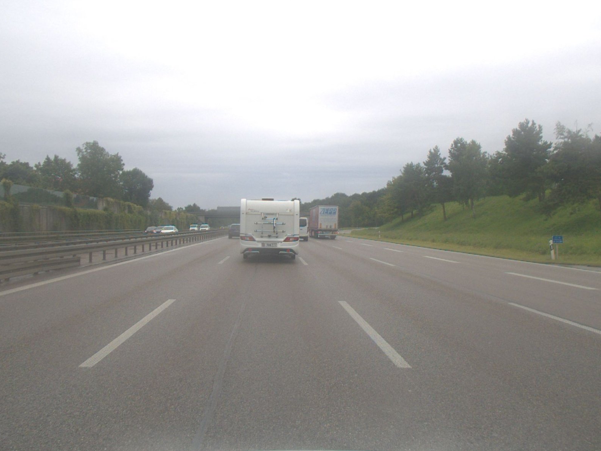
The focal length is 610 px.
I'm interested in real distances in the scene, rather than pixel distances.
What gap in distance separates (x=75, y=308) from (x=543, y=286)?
11898 millimetres

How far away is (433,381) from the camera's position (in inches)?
236

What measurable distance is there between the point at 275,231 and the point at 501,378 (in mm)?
18117

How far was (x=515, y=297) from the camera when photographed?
13737mm

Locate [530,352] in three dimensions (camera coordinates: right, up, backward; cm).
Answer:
(288, -151, -778)

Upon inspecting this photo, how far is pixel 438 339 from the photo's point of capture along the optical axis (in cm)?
827

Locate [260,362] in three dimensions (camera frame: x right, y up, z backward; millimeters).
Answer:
(-449, -1461, -6854)

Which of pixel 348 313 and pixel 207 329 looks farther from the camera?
pixel 348 313

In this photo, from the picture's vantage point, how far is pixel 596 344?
830cm

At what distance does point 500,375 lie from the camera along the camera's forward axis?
21.0 ft

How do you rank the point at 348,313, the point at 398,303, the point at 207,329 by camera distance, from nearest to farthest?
the point at 207,329 < the point at 348,313 < the point at 398,303

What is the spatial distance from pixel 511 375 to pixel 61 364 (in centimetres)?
476

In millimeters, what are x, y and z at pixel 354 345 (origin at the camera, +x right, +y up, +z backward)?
(697, -1471, -7933)

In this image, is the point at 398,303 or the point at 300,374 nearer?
the point at 300,374

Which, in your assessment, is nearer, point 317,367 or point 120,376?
point 120,376

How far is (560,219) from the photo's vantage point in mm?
54529

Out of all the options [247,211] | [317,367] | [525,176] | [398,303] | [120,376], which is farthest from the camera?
[525,176]

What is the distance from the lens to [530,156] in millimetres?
63333

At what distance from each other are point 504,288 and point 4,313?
11.5 metres

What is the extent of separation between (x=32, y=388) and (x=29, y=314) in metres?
4.68

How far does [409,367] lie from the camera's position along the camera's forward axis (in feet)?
22.3

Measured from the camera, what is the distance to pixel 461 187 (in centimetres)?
7987

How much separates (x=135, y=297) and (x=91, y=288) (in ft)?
6.59
